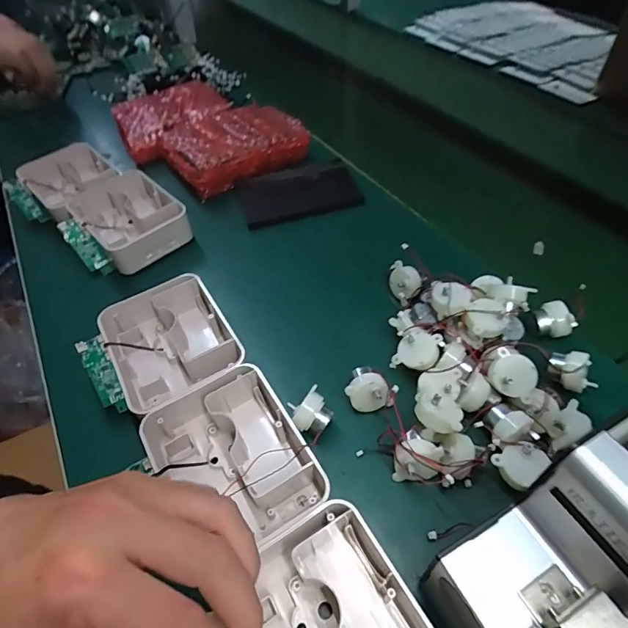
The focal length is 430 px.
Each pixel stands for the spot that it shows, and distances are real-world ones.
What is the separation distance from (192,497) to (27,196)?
1.682ft

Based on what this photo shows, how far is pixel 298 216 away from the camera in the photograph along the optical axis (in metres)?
0.537

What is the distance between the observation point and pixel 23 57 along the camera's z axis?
2.273 ft

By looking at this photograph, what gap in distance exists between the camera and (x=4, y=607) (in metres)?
0.157

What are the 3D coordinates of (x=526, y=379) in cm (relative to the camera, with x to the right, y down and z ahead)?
(16.0, 4.9, 32.5)

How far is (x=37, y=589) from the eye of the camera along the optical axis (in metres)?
0.154

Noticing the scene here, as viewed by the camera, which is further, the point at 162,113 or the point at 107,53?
the point at 107,53

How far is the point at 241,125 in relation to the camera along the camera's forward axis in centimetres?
58.4

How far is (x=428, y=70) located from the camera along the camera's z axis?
0.893m

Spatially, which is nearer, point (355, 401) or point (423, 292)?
point (355, 401)

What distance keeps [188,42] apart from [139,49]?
0.353 feet

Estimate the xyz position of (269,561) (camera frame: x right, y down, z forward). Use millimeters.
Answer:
(-29, 163, 285)

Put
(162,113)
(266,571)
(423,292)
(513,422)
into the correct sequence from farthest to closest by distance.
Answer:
(162,113), (423,292), (513,422), (266,571)

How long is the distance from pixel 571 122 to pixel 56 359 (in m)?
0.880

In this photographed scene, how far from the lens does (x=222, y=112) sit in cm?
62.0

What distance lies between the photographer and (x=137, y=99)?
2.204 feet

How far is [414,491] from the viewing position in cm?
31.9

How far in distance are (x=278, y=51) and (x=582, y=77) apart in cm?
53.4

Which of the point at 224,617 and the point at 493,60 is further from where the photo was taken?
the point at 493,60

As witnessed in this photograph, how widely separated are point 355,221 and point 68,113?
611mm

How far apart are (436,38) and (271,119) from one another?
511mm

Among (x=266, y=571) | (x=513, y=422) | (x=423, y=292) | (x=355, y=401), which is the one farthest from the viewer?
(x=423, y=292)

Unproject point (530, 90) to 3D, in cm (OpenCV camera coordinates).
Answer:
(37.6, -38.8, 75.0)
